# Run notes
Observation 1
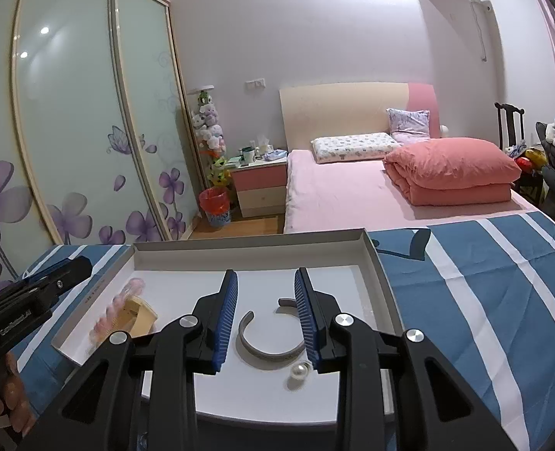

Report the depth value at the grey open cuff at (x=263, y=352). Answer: 7.2 inches.
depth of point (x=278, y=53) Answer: 65.7 inches.
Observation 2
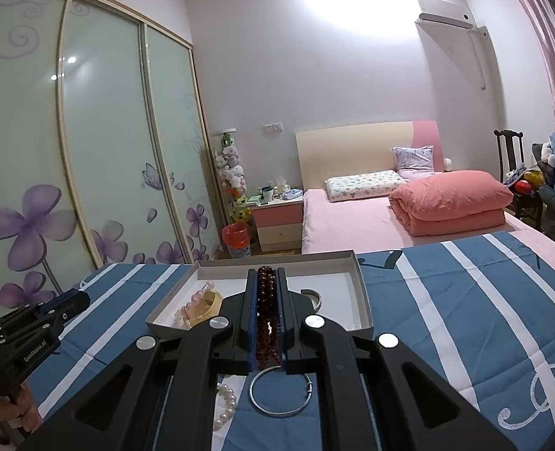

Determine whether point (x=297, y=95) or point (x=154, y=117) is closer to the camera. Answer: Point (x=154, y=117).
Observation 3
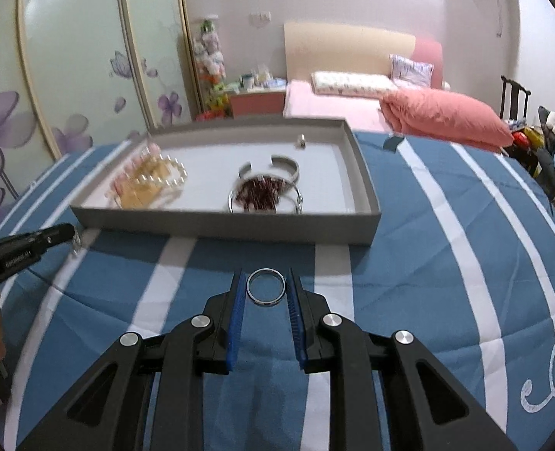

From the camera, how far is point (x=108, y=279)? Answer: 6.8 inches.
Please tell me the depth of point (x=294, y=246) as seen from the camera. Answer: 7.6 inches.
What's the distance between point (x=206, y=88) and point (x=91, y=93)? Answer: 48.2 inches.
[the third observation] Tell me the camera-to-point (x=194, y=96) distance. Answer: 76.0 inches.
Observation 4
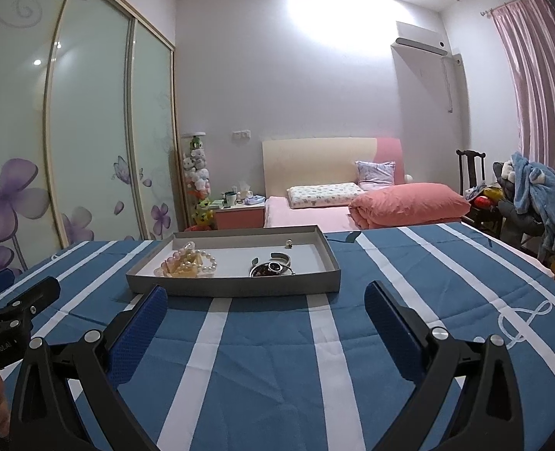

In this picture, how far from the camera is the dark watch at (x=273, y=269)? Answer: 14.7 inches.
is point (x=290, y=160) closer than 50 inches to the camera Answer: Nope.
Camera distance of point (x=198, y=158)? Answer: 82.6 inches.
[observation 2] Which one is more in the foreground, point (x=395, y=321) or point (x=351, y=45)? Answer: Point (x=395, y=321).
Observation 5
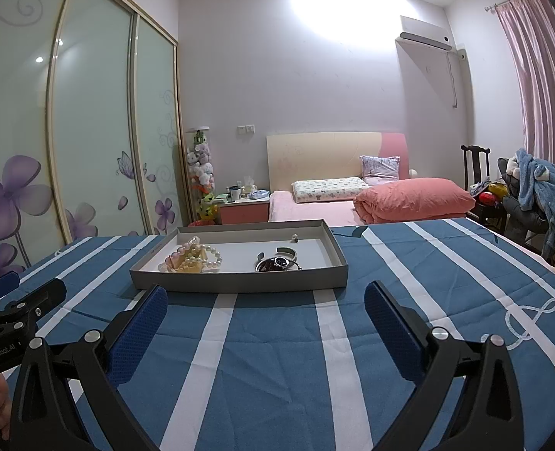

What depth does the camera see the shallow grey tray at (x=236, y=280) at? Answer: 12.2 inches.
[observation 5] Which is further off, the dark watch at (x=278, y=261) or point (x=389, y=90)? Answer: Point (x=389, y=90).
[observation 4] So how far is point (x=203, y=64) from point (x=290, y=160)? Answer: 55.9 inches.
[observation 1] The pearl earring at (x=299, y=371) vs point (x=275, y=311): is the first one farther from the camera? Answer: Nope.
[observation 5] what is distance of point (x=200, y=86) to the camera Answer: 81.6 inches.
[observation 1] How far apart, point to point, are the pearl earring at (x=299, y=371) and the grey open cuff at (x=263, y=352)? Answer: 1.5 inches.
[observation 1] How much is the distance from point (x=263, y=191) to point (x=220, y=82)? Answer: 42.7 inches.
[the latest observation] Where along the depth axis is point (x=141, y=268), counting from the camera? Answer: 13.9 inches.
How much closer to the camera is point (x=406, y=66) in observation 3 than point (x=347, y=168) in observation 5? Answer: 30.8 inches.
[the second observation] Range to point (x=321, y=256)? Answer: 17.6 inches.
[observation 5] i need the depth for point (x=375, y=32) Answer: 72.3 inches.
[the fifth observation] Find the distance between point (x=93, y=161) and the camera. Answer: 40.3 inches.
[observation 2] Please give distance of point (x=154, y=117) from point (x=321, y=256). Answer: 62.0 inches.
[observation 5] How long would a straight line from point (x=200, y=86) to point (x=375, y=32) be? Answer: 81.6 inches.
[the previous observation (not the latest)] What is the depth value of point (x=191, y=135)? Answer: 84.3 inches.
